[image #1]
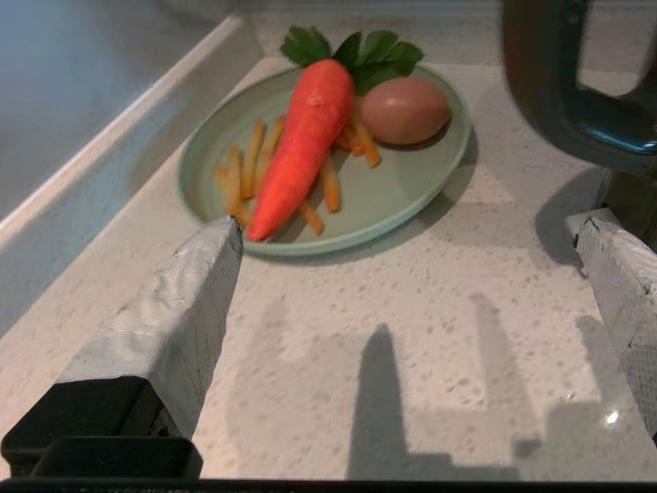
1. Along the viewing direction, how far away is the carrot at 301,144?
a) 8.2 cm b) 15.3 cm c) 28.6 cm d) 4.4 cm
c
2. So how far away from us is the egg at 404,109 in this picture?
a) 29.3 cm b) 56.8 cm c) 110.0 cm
a
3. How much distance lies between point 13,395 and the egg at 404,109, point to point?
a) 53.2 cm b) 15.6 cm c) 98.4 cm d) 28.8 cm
d
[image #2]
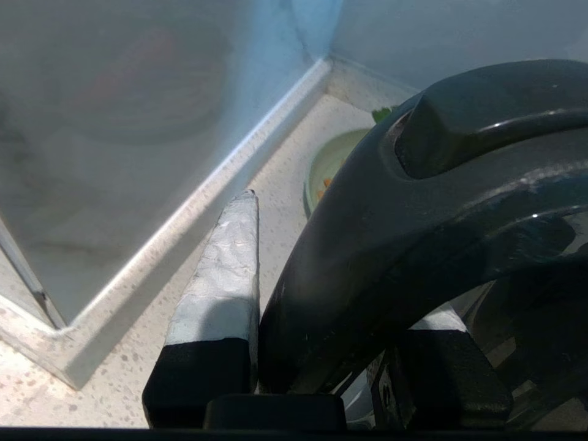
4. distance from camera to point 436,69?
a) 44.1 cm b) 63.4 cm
a
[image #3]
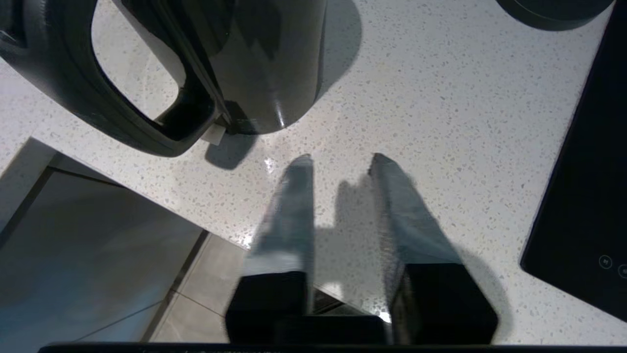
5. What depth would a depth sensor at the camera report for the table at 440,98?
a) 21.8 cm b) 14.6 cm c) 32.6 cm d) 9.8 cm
c
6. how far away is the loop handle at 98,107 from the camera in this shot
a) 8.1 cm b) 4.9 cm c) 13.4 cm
c
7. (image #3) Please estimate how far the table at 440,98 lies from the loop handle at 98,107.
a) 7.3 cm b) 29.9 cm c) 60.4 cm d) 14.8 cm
b
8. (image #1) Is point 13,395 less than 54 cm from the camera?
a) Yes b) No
a
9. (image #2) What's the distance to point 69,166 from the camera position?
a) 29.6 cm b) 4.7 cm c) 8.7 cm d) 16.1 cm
d
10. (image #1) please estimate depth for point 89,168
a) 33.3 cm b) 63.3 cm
a
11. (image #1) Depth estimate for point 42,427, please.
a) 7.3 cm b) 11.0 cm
a
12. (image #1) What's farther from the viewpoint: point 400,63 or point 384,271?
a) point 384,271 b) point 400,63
b
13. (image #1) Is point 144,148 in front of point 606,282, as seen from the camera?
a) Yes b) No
b
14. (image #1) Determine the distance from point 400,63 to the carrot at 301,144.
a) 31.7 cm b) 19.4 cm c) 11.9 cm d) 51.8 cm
c
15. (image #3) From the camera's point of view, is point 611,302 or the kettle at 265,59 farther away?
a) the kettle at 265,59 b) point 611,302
b
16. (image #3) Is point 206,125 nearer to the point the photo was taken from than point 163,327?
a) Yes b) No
a
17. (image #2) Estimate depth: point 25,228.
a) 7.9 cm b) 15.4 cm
b
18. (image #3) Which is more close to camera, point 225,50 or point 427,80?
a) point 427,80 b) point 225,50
b
